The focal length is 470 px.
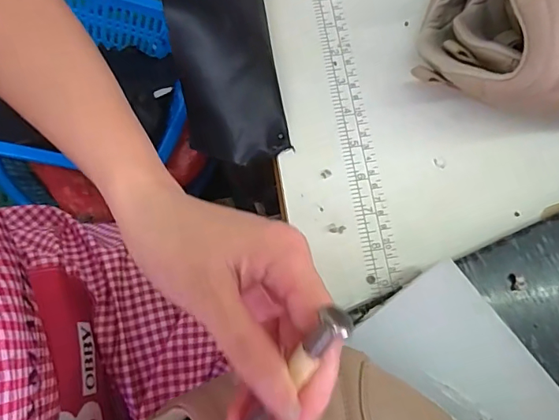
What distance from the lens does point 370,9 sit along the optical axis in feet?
1.21

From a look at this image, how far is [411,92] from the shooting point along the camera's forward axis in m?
0.36

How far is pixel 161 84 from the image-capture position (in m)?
0.99

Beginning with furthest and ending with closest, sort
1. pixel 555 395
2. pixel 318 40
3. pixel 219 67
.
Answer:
1. pixel 318 40
2. pixel 219 67
3. pixel 555 395

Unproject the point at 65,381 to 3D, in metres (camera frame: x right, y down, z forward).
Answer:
(-0.165, 0.131, 0.354)

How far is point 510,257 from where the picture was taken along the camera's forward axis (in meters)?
0.31

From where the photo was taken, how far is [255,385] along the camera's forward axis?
177 millimetres

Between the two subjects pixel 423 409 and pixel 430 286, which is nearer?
pixel 423 409

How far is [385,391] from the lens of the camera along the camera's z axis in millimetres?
257

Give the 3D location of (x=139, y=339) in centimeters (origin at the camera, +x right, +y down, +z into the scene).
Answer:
(-12.6, 11.5, 41.5)

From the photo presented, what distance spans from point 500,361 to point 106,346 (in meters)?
0.31

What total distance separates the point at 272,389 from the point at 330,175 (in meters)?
0.19

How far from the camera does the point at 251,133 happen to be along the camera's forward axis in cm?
33.2

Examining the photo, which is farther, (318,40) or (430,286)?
(318,40)

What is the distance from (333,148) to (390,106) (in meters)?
0.06

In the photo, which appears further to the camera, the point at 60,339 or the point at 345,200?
the point at 60,339

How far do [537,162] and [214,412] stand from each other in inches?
10.87

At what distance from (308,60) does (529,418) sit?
0.27 m

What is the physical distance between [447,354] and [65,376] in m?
0.28

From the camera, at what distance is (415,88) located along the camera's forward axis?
0.36 m

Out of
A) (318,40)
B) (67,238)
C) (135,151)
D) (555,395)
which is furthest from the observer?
(67,238)

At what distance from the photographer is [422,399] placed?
0.26m

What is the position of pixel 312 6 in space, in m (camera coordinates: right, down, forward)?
(0.026, -0.162, 0.371)
